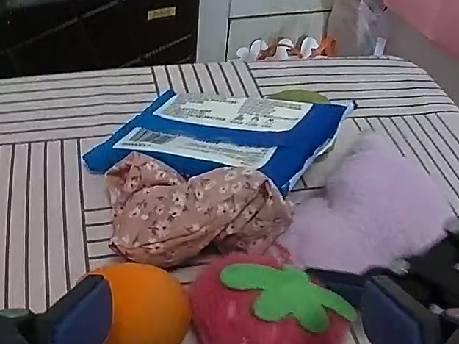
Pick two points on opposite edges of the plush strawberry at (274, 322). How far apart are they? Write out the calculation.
True size ≈ 6.2 cm
Opposite edges: (192, 315), (348, 329)
Size in the image = sqrt((348 - 192)^2 + (329 - 315)^2) = 157 px
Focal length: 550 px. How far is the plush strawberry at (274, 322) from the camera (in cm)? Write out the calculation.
Distance from the camera = focal length * true size / size in the image = 550 * 6.2 / 157 = 21.7 cm
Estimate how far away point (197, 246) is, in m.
0.23
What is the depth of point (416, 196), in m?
0.26
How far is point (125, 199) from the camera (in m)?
0.26
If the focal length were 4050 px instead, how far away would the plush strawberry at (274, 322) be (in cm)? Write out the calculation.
Distance from the camera = focal length * true size / size in the image = 4050 * 6.2 / 157 = 159.9 cm
